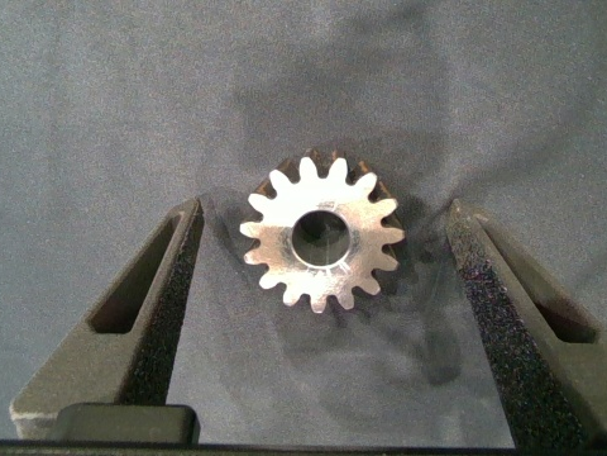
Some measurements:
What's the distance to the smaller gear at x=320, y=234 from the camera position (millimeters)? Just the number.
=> 115
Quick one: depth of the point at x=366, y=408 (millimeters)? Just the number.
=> 142
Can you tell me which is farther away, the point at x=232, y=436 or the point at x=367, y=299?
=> point at x=232, y=436
